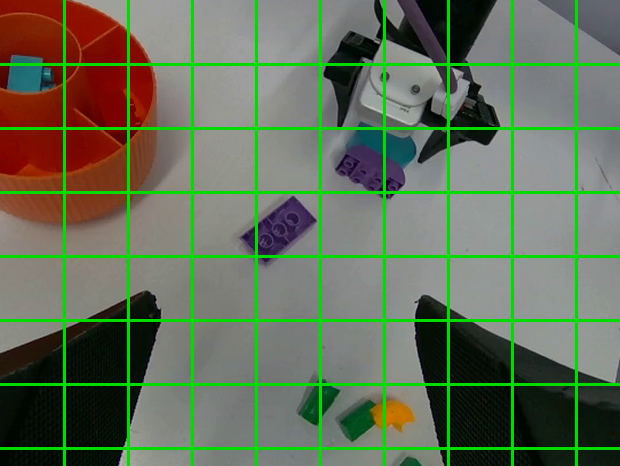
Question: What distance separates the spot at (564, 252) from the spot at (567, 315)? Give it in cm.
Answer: Around 7.1 cm, point to point.

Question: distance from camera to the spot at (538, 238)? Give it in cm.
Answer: Around 48.7 cm.

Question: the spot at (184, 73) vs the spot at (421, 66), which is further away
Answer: the spot at (184, 73)

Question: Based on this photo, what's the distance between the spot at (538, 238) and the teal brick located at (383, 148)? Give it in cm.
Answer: It comes to 20.4 cm.

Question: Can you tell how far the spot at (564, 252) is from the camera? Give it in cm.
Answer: The spot at (564, 252) sits about 49.0 cm away.

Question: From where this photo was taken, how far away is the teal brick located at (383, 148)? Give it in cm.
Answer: Around 43.2 cm.

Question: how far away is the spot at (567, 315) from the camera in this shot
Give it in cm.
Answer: 45.9 cm from the camera.

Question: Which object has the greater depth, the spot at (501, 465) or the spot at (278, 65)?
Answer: That would be the spot at (278, 65).

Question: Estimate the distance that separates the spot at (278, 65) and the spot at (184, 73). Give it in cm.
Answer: Just about 9.9 cm.

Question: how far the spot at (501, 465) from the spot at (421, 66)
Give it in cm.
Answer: The distance is about 23.7 cm.

